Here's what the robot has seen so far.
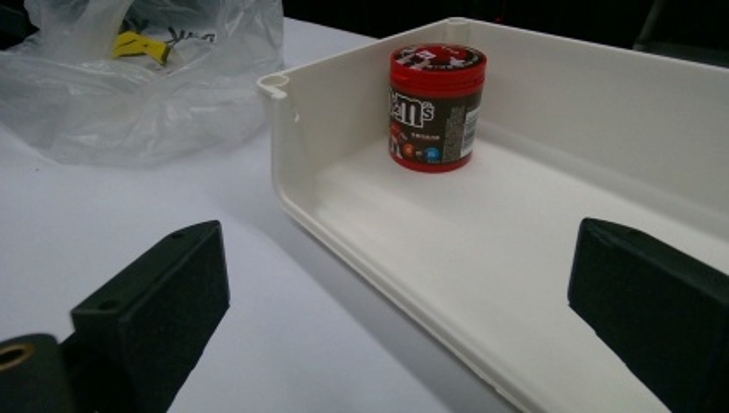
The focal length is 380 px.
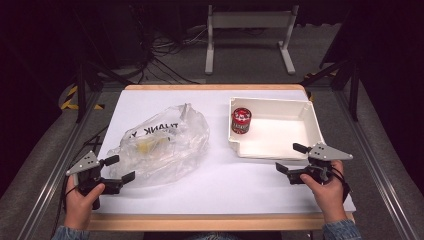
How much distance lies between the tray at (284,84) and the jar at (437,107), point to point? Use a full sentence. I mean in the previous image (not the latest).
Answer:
The segment joining the tray at (284,84) and the jar at (437,107) has a length of 10.0 cm.
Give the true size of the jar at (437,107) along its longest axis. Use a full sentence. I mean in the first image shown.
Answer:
The overall length of the jar at (437,107) works out to 8.9 cm.
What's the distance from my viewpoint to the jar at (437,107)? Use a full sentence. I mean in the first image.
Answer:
The camera sees the jar at (437,107) at a depth of 24.8 cm.
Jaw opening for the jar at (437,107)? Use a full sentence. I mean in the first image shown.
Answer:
Measured across, the jar at (437,107) comes to 5.9 cm.
